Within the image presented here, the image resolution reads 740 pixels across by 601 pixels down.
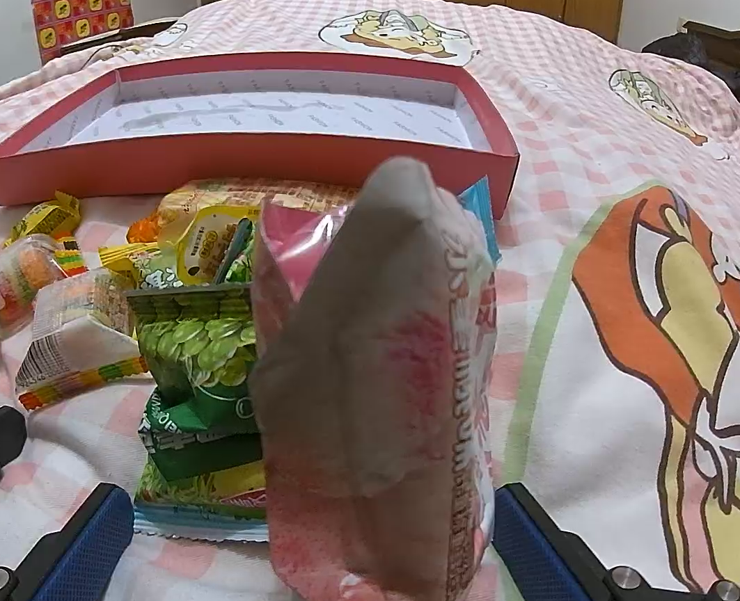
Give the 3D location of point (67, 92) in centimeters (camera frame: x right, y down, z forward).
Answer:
(-36.9, -29.1, 40.4)

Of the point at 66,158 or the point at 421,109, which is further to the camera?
the point at 421,109

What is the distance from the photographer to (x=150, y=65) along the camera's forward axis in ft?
0.915

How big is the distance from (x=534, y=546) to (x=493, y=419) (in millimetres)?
45

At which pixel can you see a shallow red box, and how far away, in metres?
[241,166], 0.171 metres

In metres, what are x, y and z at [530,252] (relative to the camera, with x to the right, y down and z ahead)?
(0.067, -0.021, 0.170)

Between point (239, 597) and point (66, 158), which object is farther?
point (66, 158)

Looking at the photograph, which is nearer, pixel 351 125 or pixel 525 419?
pixel 525 419

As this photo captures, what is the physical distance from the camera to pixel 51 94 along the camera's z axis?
0.381 m

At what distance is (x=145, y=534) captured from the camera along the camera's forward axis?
79mm

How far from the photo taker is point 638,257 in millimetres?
172

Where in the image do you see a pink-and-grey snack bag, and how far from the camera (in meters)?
(381, 399), 0.050 meters

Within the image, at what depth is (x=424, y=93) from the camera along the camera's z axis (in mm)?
296

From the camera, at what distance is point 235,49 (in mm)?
505

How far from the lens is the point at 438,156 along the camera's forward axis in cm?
16.9

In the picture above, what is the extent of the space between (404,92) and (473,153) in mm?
162

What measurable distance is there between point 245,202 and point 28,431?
0.359ft

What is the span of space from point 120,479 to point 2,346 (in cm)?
8.3

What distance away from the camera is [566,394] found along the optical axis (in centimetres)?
12.0
